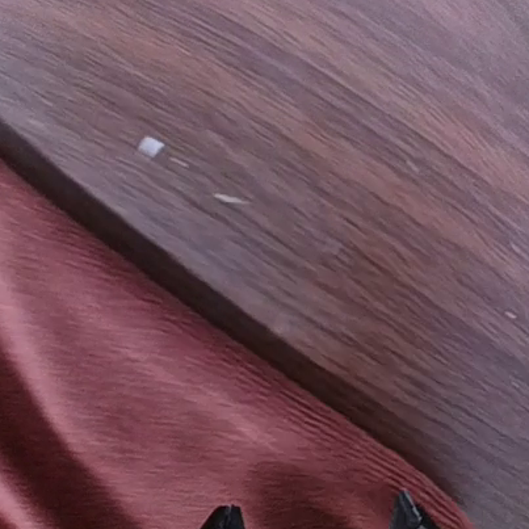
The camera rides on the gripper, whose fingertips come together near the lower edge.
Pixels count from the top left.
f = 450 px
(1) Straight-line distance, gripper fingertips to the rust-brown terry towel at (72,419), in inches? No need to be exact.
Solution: 3 inches
